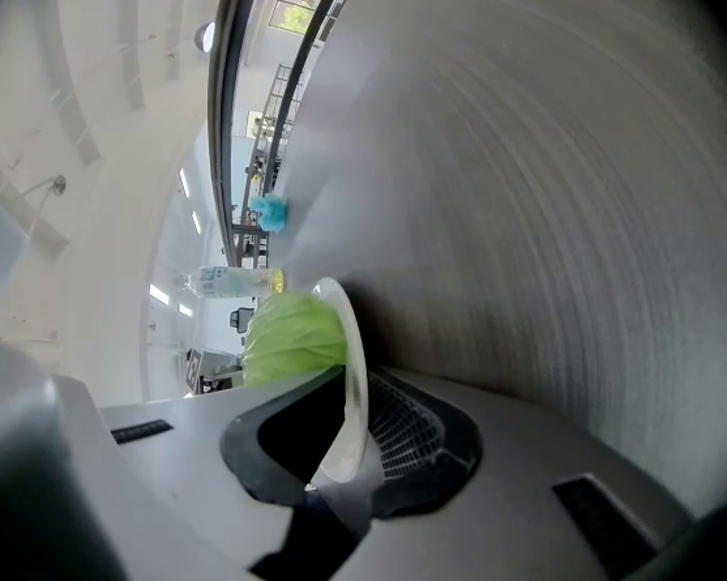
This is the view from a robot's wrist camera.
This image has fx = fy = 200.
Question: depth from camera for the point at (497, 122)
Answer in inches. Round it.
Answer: 2

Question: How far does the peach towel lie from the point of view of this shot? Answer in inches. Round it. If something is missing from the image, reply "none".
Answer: none

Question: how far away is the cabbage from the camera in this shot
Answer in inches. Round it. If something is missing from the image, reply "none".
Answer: 4

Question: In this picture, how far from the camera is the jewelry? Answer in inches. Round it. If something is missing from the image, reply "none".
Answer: none

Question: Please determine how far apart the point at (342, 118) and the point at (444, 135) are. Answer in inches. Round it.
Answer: 6

